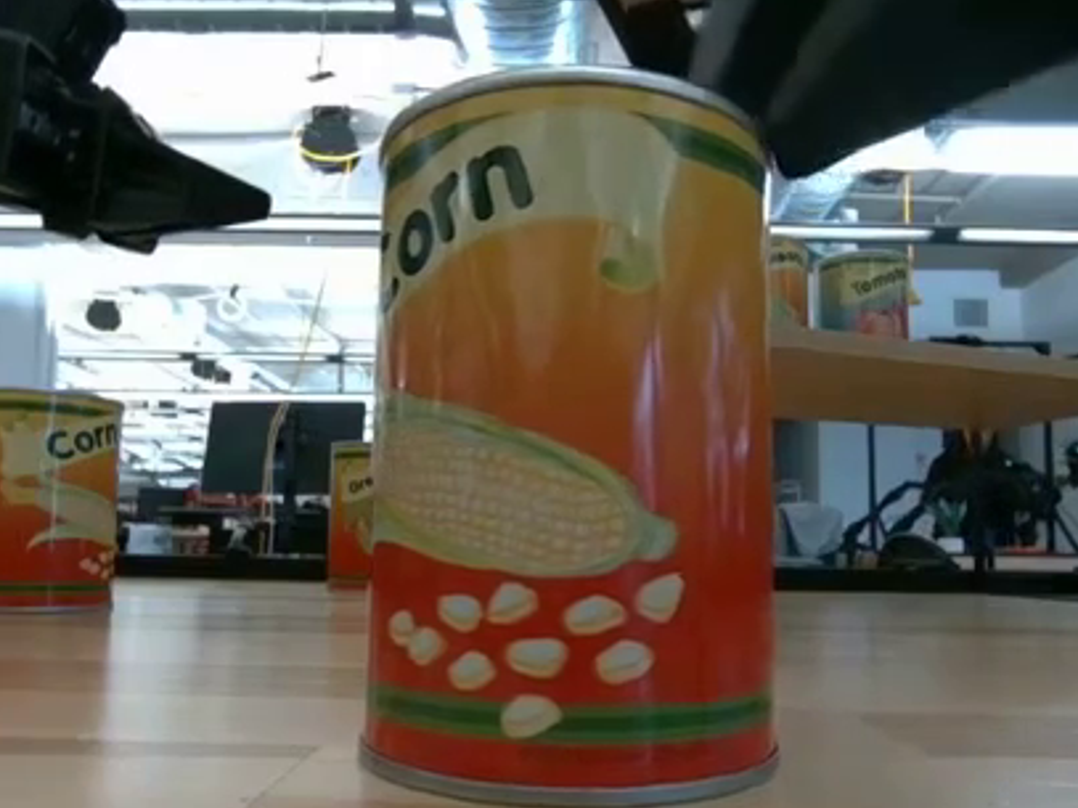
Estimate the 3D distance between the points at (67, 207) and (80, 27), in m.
0.08
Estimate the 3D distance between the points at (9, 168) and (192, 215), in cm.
9.2
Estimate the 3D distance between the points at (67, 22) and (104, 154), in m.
0.06
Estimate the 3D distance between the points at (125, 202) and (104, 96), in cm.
4.4
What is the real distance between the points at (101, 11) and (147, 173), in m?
0.08
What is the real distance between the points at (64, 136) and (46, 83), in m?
0.03
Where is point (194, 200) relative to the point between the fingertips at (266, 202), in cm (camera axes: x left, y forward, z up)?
2.8, -1.6, -0.4
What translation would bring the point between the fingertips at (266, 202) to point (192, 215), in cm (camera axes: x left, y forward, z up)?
2.9, -1.6, -1.1
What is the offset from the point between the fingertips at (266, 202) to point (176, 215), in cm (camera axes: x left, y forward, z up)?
3.6, -1.9, -1.2
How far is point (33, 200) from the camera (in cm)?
33.8
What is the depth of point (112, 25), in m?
0.41
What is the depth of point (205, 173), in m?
0.40
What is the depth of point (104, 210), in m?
0.39
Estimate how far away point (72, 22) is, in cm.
38.3
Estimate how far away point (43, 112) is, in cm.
37.6
